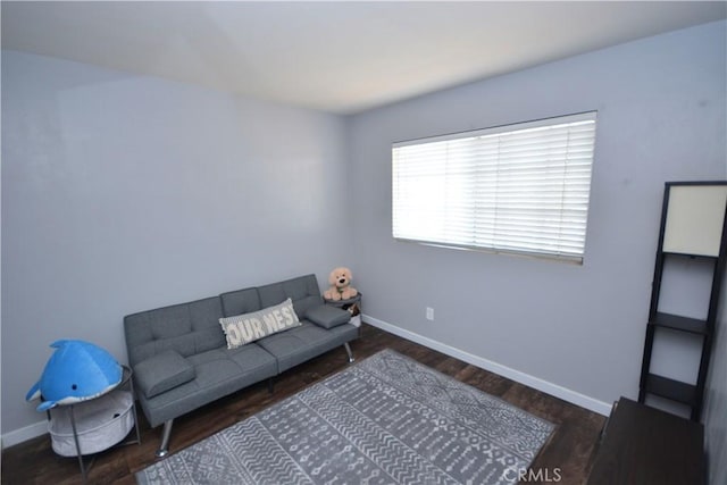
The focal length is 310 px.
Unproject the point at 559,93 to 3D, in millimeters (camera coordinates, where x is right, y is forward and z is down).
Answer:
(1373, 2184, -1042)

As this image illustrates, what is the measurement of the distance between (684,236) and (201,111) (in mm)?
3368

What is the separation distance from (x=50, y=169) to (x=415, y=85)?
106 inches

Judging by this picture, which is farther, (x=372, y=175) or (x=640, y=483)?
(x=372, y=175)

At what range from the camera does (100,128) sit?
217 cm

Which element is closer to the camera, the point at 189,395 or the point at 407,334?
the point at 189,395

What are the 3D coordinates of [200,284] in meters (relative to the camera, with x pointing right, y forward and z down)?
(-1.42, 2.72, 0.37)

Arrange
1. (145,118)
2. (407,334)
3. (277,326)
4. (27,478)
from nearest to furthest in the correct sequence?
(27,478) < (145,118) < (277,326) < (407,334)

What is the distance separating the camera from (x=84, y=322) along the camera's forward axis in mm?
2199

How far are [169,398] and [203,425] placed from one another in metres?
0.38

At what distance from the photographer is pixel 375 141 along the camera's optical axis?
3.48 metres

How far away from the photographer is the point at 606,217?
2078 mm

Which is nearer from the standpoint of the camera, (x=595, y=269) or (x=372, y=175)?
(x=595, y=269)

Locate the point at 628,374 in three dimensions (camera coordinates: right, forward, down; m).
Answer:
(1.78, 2.09, 0.88)

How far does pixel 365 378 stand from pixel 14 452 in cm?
234

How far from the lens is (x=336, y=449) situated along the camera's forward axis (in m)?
1.94

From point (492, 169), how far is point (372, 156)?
141cm

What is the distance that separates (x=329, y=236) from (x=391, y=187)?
93 centimetres

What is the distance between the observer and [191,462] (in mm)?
1852

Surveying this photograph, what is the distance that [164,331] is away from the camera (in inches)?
95.6

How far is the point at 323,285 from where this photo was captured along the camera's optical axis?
12.2 ft

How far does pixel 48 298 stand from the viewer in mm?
2062

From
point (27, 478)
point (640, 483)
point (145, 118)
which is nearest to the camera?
point (640, 483)
